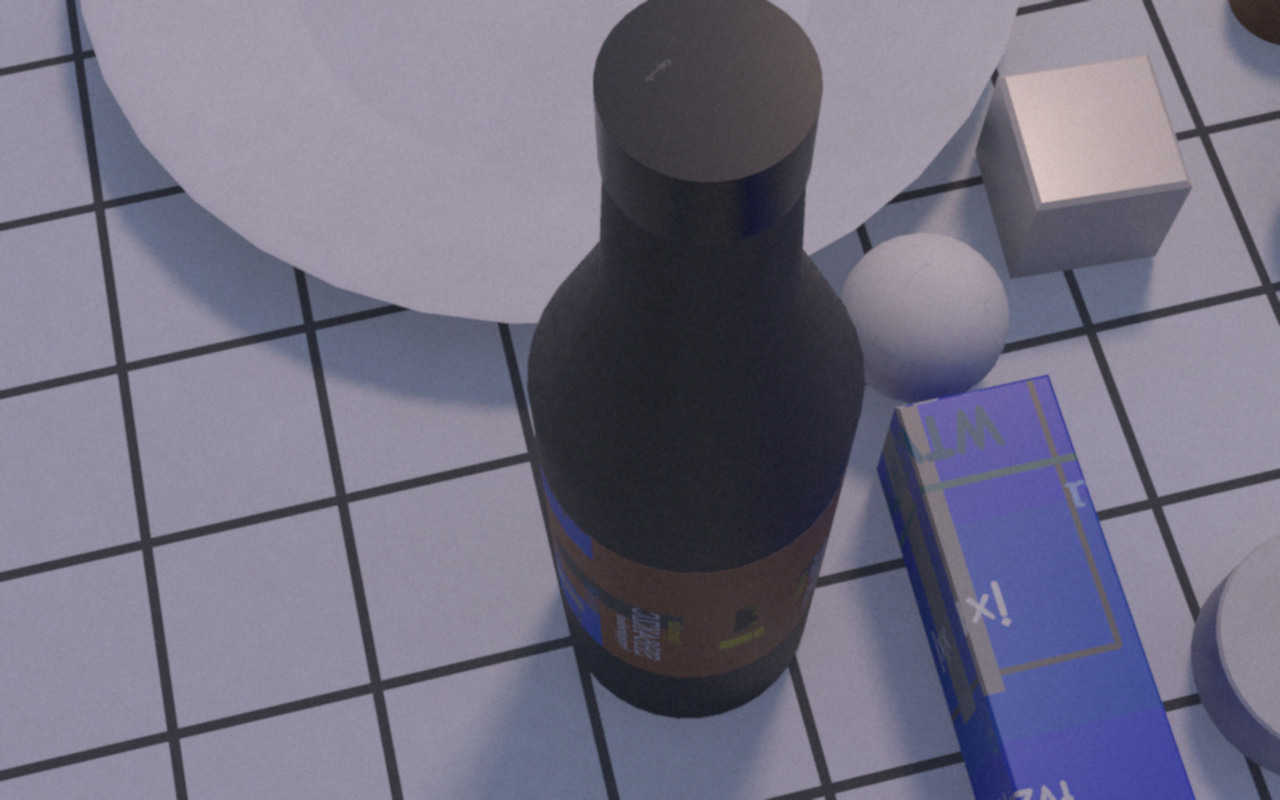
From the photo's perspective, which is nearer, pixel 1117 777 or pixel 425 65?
pixel 1117 777

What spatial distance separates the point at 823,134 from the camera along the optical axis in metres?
0.48

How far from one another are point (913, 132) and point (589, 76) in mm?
92

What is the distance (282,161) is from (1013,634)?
227 mm

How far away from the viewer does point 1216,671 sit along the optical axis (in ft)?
1.38

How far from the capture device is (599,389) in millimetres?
293

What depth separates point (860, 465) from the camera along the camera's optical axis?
46.1 centimetres

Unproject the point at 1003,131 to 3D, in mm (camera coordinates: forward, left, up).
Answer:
(464, -93, 69)

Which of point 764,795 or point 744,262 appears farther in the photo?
point 764,795

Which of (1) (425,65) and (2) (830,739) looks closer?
(2) (830,739)

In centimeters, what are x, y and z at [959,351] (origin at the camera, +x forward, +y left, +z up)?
(43.5, -7.7, 1.2)

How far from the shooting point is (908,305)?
0.43 m

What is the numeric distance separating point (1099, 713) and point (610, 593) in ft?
0.38

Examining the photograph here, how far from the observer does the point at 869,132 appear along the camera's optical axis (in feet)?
1.58

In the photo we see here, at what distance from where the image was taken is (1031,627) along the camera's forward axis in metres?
0.40

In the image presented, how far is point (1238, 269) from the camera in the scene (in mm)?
482

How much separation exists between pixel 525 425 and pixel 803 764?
0.11m
